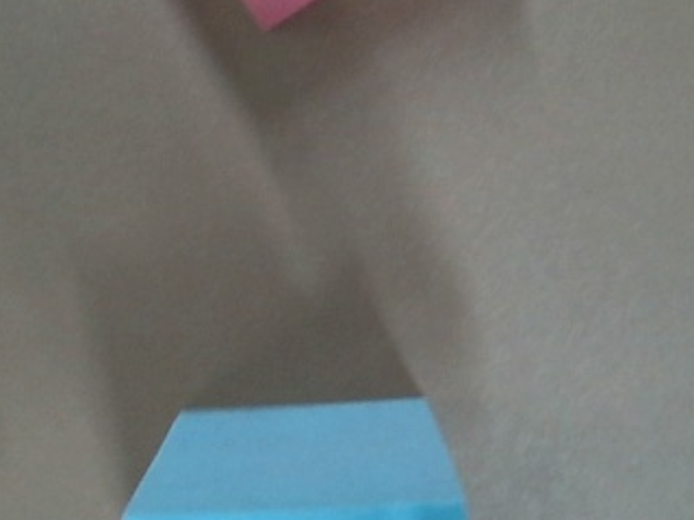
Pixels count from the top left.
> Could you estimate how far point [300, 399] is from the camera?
Somewhere near 0.197 m.
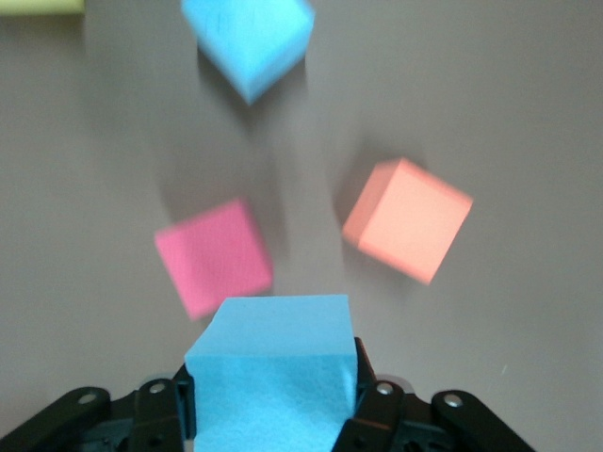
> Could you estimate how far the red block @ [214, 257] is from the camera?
Somewhere near 0.239 m.
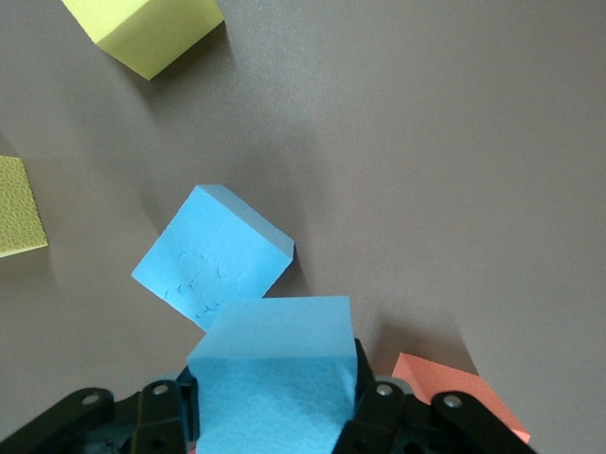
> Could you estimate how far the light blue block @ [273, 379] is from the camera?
Somewhere near 0.119 m.
